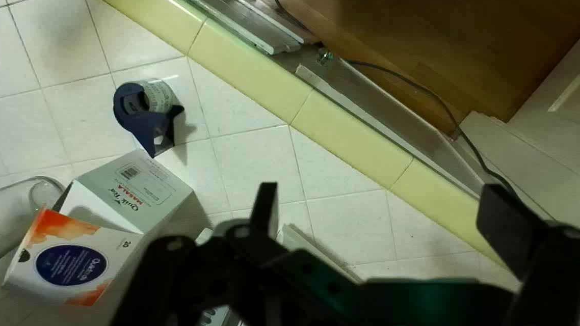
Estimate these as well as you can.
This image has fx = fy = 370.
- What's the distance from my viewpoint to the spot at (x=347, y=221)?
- 51.8 centimeters
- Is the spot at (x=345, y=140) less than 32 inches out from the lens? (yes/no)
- Yes
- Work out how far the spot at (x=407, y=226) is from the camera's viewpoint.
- 50.6 centimeters
